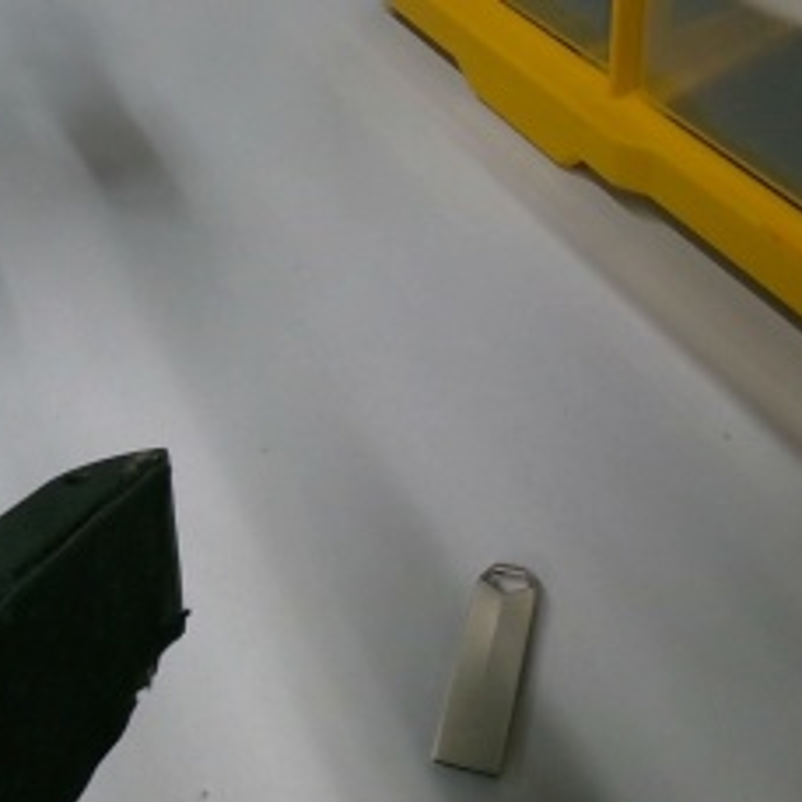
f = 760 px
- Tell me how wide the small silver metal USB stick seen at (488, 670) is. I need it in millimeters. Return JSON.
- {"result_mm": 13}
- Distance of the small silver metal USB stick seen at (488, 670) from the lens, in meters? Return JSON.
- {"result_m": 0.145}
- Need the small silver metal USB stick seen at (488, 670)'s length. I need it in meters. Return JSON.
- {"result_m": 0.039}
